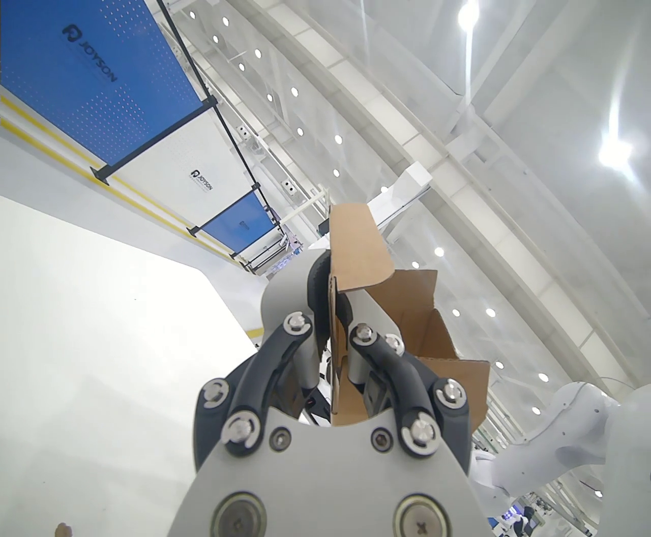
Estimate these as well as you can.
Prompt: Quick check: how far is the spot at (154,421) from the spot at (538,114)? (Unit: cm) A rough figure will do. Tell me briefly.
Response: Going straight from the spot at (154,421) to the spot at (538,114) covers 416cm.

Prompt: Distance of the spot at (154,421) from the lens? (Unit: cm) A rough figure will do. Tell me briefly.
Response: The camera is separated from the spot at (154,421) by 26cm.

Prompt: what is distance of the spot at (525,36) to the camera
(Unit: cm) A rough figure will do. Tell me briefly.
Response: In camera coordinates, the spot at (525,36) has a depth of 233cm.

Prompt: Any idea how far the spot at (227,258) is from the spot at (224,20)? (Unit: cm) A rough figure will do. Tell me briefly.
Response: The distance separating the spot at (227,258) and the spot at (224,20) is roughly 579cm.

